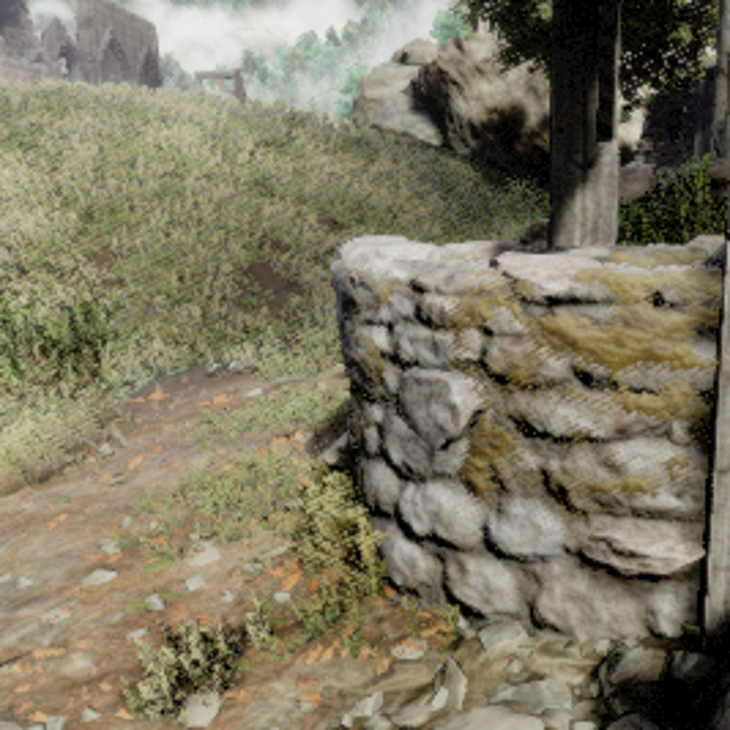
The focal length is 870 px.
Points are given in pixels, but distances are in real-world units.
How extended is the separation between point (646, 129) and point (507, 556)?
2447cm

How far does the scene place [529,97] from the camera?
25.8m

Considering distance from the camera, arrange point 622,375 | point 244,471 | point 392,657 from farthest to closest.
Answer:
point 244,471, point 392,657, point 622,375

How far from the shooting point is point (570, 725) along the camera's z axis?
5.73 feet

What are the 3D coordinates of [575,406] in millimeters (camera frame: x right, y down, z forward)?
(490, 95, 1947)

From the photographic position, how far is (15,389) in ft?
23.0

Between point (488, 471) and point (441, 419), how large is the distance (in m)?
0.17

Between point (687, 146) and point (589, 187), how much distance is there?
20.7m

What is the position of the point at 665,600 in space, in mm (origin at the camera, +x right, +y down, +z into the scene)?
(722, 562, 1955)

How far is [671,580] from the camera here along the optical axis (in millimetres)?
1942

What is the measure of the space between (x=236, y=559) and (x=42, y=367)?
16.3ft

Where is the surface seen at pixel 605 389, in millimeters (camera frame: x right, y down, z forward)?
(549, 56, 1906)

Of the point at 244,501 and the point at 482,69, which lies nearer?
the point at 244,501

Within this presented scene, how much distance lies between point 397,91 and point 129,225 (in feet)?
75.6

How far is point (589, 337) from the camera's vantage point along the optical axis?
191cm

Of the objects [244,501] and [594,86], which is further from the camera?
[594,86]

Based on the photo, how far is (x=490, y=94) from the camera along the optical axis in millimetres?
26184

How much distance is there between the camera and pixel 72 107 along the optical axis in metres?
10.7

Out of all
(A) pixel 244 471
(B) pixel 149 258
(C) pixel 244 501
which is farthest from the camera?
(B) pixel 149 258

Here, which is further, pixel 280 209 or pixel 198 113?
pixel 198 113

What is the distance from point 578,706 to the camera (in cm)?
182

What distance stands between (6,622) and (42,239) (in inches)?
239

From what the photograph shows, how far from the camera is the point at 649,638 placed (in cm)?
199
